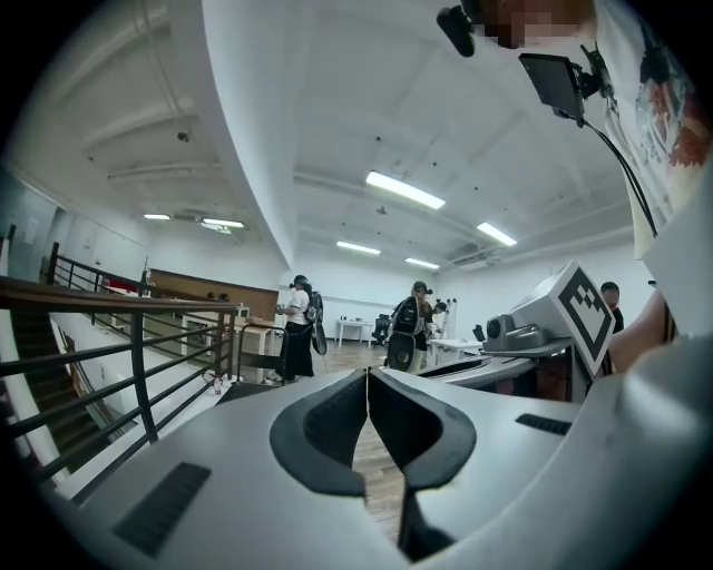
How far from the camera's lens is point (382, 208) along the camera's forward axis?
2697 millimetres

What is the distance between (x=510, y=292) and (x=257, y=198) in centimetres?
577.8

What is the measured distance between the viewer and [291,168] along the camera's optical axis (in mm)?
2453

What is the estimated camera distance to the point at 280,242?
301.8 cm

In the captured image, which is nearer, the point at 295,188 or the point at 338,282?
the point at 295,188

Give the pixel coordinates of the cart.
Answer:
(247, 387)

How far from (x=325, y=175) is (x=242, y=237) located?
383.1 centimetres

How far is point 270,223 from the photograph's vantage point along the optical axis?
2.21 metres

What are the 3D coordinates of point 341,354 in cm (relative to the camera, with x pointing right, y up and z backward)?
(-53.2, -169.0, -392.9)

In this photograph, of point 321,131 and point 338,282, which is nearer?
point 321,131

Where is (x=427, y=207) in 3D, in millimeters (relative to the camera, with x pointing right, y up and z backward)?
(1408, 1721, -3417)

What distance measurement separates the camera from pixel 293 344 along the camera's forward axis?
2.04 m

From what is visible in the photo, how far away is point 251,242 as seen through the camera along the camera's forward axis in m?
4.91

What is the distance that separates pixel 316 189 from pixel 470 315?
5603 mm

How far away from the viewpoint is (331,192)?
10.107 feet

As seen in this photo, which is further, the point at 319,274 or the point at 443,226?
the point at 319,274

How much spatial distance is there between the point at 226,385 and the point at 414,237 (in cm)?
519.1

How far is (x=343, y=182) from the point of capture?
287.2cm
